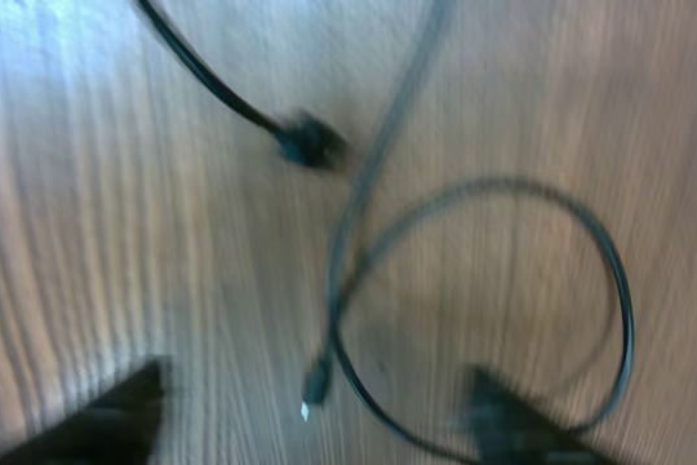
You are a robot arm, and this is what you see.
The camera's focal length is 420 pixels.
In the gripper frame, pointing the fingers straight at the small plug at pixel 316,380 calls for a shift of 0.2 cm to the left and 6.5 cm down.
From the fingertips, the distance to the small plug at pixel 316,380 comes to 9.1 cm.
